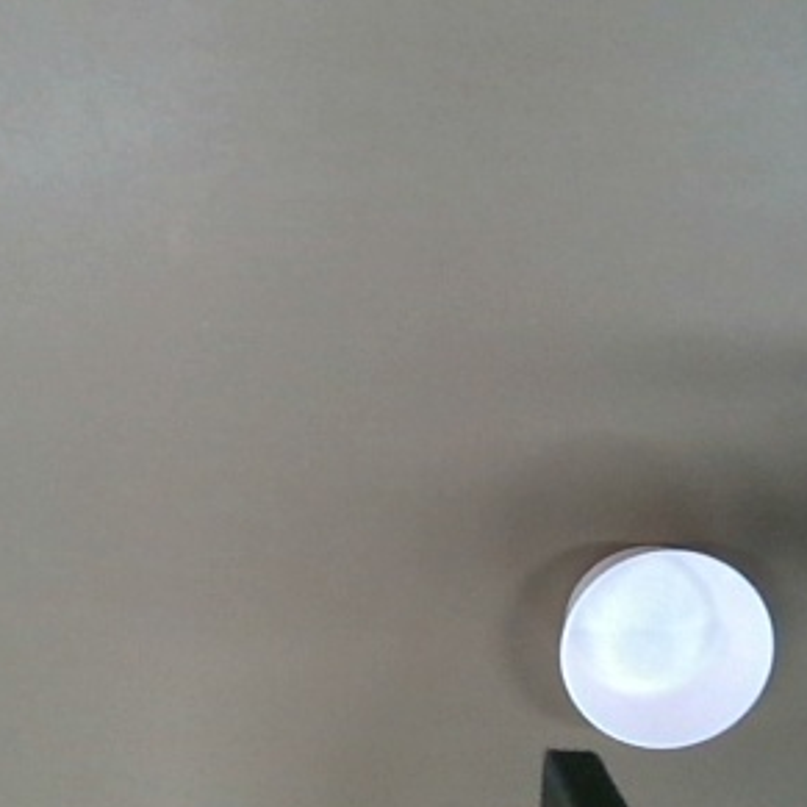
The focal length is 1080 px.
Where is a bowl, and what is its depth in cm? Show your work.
Position in the image: (666, 644)
Endpoints: (558, 648), (775, 648)
Span in the image = 775 - 558 = 217 px
Physical span ~ 12.0 cm
Depth = focal length * physical span / span in the image = 1080 * 12.0 / 217 = 59.7 cm
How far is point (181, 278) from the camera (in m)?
0.62
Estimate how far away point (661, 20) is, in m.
0.58
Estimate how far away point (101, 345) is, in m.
0.63
